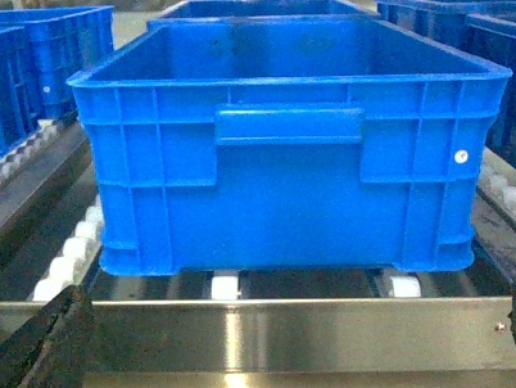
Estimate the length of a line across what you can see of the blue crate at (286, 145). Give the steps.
Physical size ≈ 28.9 cm
Endpoints: (92, 148), (482, 142)
Size in pixels = √((482 - 92)² + (148 - 142)²) = 390 px
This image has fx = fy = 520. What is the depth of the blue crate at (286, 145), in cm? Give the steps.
Distance = focal length × physical size / size in pixels = 520 × 28.9 / 390 = 38.5 cm
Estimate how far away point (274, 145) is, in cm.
37.5
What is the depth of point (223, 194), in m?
0.40
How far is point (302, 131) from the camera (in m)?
0.36
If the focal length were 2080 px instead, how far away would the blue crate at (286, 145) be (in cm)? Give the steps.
Distance = focal length × physical size / size in pixels = 2080 × 28.9 / 390 = 154.1 cm
